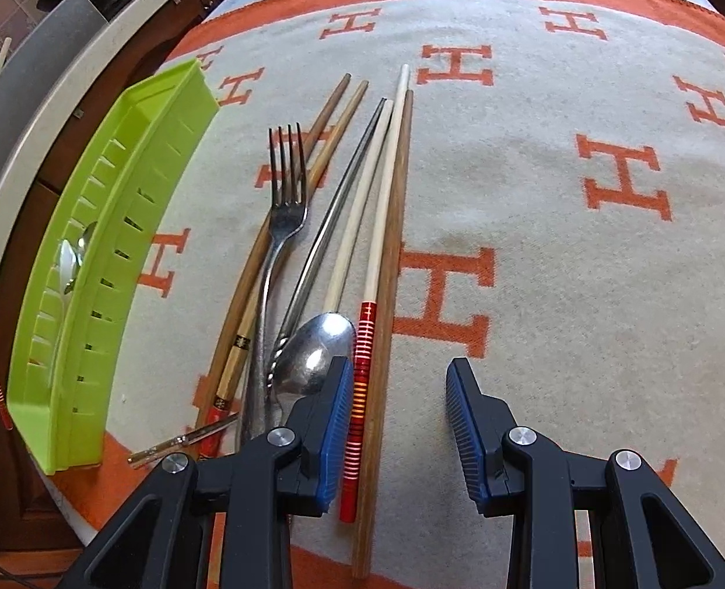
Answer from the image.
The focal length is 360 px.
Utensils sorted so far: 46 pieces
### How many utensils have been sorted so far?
So far, 46 pieces have been sorted.

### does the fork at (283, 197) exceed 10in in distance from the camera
nope

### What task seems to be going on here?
Sorting utensils into a basket

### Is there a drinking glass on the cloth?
No, there isn't one.

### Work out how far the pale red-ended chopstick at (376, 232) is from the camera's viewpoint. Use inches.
6.2in

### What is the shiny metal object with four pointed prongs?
Fork

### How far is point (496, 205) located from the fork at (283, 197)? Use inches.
4.2in

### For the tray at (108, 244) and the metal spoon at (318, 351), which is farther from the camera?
the tray

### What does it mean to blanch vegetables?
Boil them briefly, then chill in ice water

